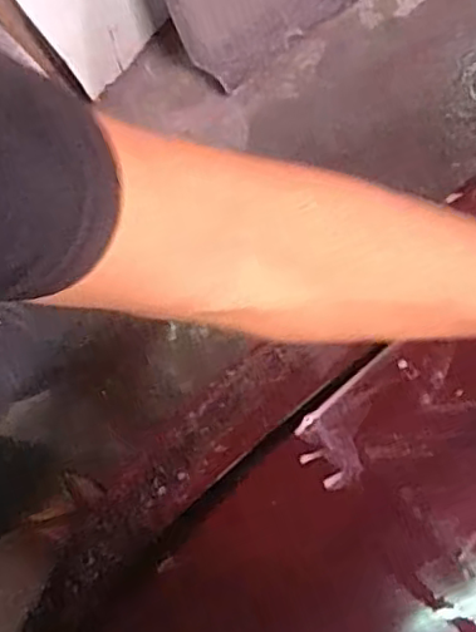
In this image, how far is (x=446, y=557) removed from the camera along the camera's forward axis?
0.442m

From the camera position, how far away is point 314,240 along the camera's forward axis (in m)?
0.295

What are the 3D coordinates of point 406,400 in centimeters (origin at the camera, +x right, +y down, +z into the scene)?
(11.8, 5.8, 49.7)

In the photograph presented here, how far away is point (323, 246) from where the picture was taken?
297 mm

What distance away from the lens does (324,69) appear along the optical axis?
1.427 meters

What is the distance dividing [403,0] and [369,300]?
124.4 centimetres

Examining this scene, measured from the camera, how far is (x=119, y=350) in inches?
52.56

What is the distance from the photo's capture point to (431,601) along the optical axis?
17.21 inches

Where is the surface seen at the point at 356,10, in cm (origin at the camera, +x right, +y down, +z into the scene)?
(23.7, -61.1, 138.8)

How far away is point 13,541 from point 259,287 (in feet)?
3.633

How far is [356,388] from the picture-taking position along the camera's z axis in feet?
1.706

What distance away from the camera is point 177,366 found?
1.340 m

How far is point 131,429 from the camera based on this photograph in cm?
132.2

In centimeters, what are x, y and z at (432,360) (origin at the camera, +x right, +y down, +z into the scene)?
(13.8, 3.1, 50.1)
